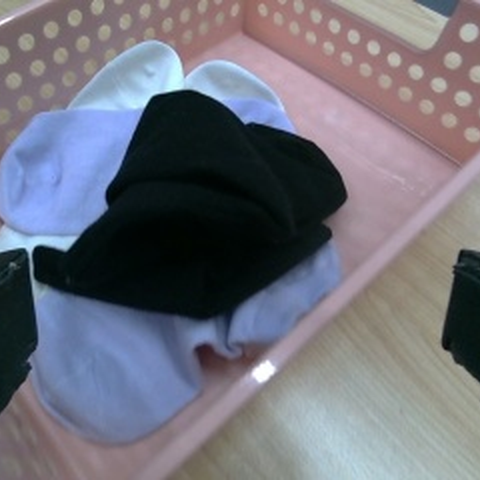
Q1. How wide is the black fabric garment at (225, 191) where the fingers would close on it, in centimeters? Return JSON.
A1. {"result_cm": 8.1}

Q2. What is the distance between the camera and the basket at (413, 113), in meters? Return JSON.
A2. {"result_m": 0.262}

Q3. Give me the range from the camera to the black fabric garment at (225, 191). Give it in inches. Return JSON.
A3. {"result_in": 6.7}

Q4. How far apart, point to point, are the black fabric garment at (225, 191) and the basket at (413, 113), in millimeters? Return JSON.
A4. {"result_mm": 162}

